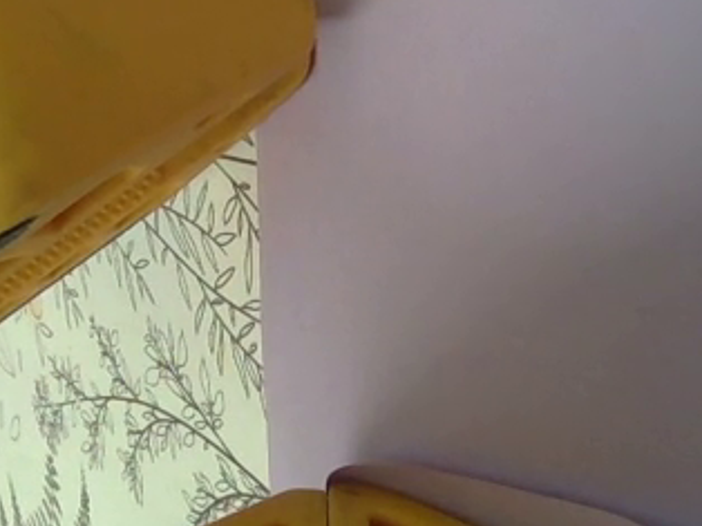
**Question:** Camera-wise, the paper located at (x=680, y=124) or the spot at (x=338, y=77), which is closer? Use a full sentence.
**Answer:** Of the paper located at (x=680, y=124) and the spot at (x=338, y=77), nearest the camera position is the paper located at (x=680, y=124).

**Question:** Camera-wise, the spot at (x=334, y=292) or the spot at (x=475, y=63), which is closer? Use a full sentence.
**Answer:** Of the spot at (x=334, y=292) and the spot at (x=475, y=63), nearest the camera position is the spot at (x=475, y=63).

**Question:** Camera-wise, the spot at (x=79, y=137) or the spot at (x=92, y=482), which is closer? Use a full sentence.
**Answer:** Of the spot at (x=79, y=137) and the spot at (x=92, y=482), nearest the camera position is the spot at (x=79, y=137).

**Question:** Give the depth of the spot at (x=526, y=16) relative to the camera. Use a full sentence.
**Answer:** The spot at (x=526, y=16) appears at a camera distance of 2.8 inches.

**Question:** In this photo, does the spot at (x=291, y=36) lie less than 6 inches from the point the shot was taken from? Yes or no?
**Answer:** yes

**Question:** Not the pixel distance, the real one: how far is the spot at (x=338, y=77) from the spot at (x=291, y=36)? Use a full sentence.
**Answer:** The direct distance between the spot at (x=338, y=77) and the spot at (x=291, y=36) works out to 0.6 inches.

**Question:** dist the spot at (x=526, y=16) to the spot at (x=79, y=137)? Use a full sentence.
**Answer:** The distance separating the spot at (x=526, y=16) and the spot at (x=79, y=137) is roughly 1.5 inches.

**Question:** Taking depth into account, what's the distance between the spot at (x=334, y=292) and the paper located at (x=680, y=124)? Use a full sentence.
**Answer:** The distance separating the spot at (x=334, y=292) and the paper located at (x=680, y=124) is roughly 1.9 inches.

